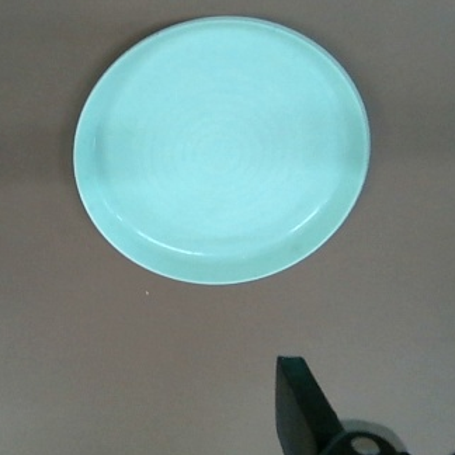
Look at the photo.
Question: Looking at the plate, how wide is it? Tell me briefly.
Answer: Close to 18.7 centimetres.

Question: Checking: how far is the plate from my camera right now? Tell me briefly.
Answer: It's roughly 35.1 centimetres from the lens.

